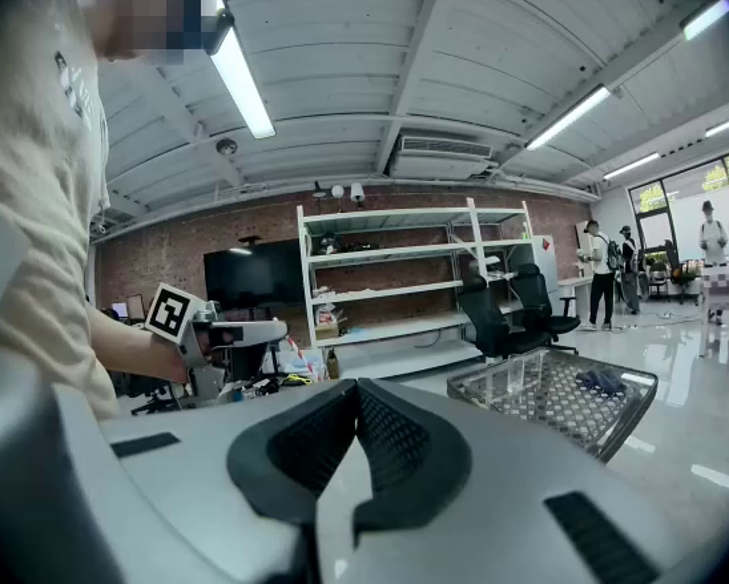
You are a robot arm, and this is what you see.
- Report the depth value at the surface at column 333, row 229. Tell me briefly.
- The surface at column 333, row 229 appears at a camera distance of 2.376 meters.
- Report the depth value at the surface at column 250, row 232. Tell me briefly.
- The surface at column 250, row 232 appears at a camera distance of 2.421 meters.
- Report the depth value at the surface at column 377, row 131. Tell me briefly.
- The surface at column 377, row 131 appears at a camera distance of 1.936 meters.
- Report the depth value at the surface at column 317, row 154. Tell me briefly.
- The surface at column 317, row 154 appears at a camera distance of 2.259 meters.
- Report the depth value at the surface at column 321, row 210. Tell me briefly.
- The surface at column 321, row 210 appears at a camera distance of 2.513 meters.
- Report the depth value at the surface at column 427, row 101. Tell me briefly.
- The surface at column 427, row 101 appears at a camera distance of 1.504 meters.
